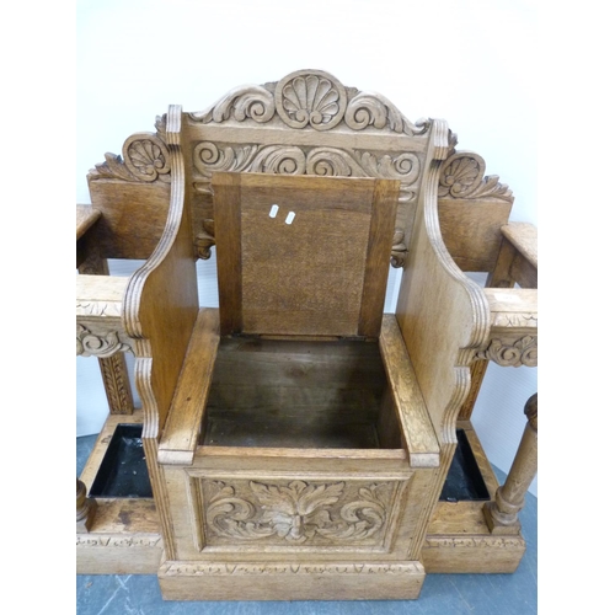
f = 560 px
Question: Distance of the carved arm support @ <440, 320> from the lens?
Answer: 100.0 centimeters

Question: Distance of the spot at <249, 310> from the lens?
Answer: 122.8 centimeters

Question: Distance of the wooden base plinth @ <283, 578> from the lens?
Answer: 114.8 centimeters

Question: Distance of the open hinged lid from the lens?
Answer: 116.9 centimeters

Question: Distance of the spot at <373, 298> from the lens?
Answer: 122.2 centimeters

Question: Distance of the black metal drip tray @ <123, 466> from the lens?
Answer: 136.6 centimeters

Question: What's the distance from my viewpoint to the spot at <528, 245>?
Answer: 115.4 centimeters

Question: I'd like the distance from the camera to the spot at <320, 126>.
Answer: 105.8 centimeters

